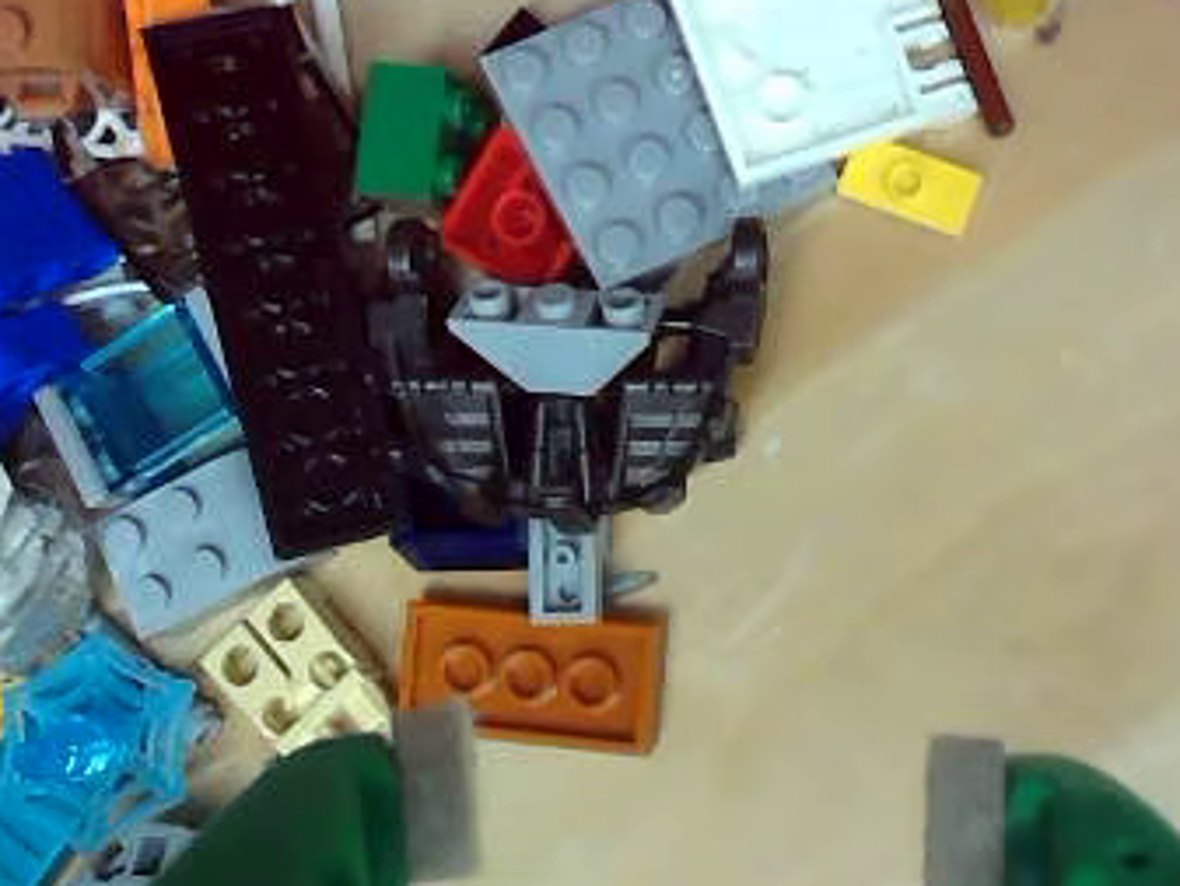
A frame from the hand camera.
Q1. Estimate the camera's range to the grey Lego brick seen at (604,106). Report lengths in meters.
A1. ~0.188 meters.

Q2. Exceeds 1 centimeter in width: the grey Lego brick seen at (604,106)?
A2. Yes.

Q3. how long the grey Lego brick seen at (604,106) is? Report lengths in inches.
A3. ~1.6 inches.

